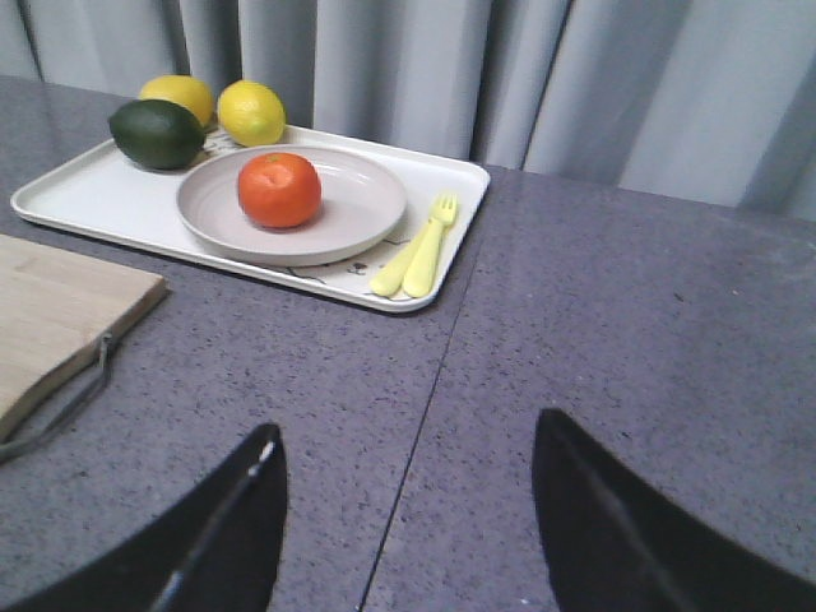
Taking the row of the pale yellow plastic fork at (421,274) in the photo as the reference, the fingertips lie below it.
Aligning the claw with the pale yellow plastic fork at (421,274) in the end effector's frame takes 1 cm to the right and 9 cm down.
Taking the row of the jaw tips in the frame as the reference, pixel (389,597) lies below it.
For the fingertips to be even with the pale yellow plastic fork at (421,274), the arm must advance 37 cm.
